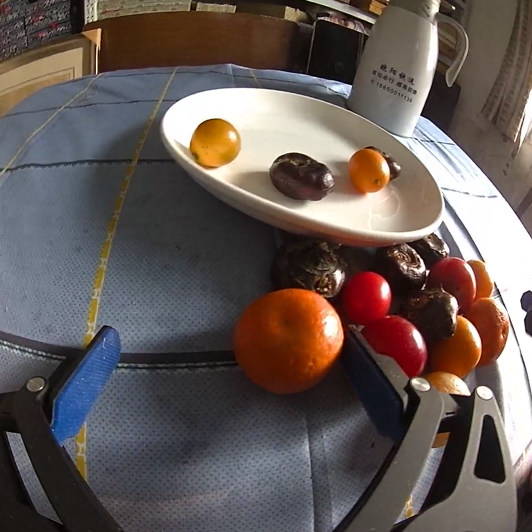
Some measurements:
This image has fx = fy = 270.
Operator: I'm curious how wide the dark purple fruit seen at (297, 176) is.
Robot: Approximately 1.7 inches
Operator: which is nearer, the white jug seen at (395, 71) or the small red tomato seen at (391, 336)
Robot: The small red tomato
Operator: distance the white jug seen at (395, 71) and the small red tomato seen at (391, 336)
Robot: Approximately 16.7 inches
